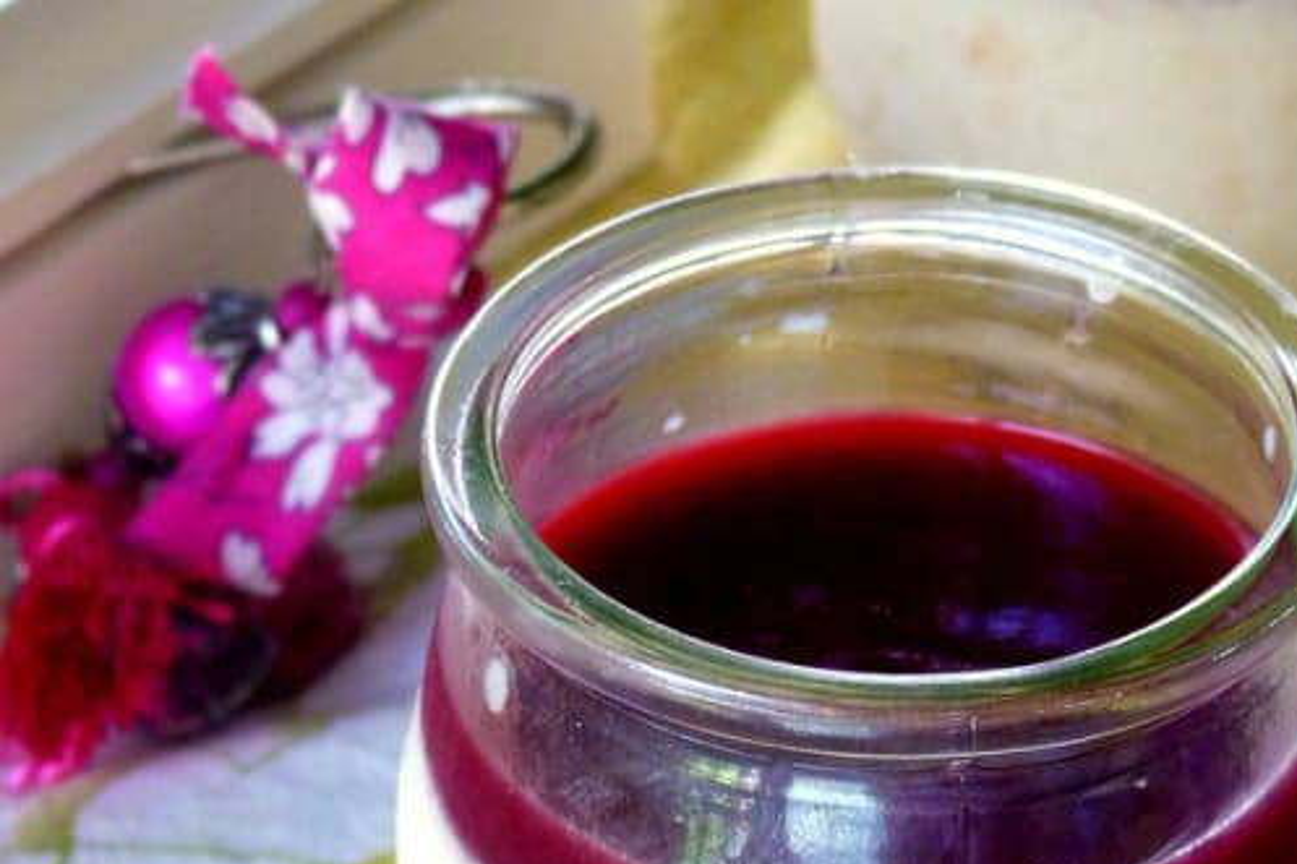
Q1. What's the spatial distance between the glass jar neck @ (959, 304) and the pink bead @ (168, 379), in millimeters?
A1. 87 mm

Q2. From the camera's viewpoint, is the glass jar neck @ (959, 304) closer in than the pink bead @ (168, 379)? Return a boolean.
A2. True

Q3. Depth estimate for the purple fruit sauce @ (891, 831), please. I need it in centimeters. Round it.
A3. 21 cm

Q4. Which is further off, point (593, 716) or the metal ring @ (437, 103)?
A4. The metal ring @ (437, 103)

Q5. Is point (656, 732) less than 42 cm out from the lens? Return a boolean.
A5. True

